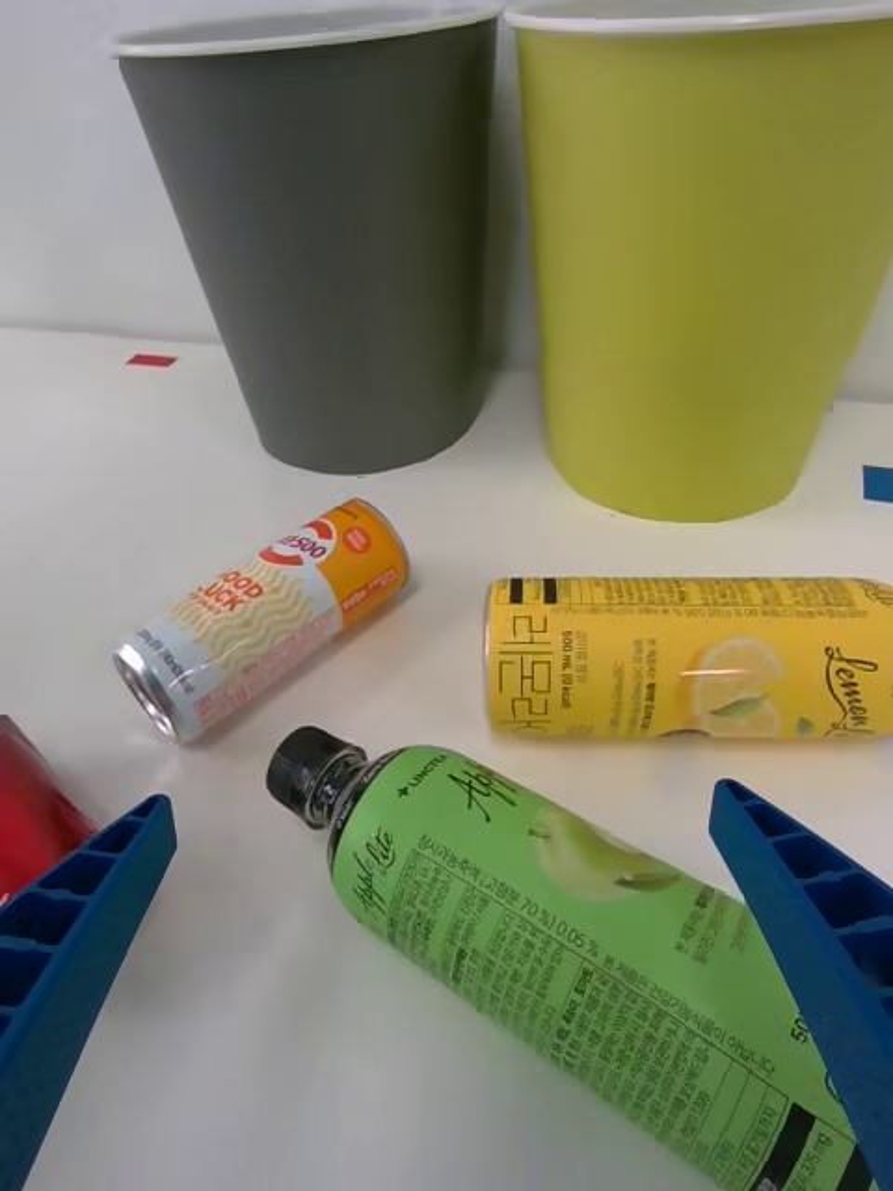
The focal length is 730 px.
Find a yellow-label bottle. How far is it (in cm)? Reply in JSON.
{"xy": [613, 659], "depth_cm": 26.9}
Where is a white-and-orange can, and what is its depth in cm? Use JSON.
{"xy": [214, 652], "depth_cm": 30.0}
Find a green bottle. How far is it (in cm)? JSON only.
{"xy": [665, 998], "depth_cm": 17.7}
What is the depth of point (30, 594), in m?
0.41
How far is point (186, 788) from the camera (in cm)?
30.4
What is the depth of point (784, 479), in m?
0.41
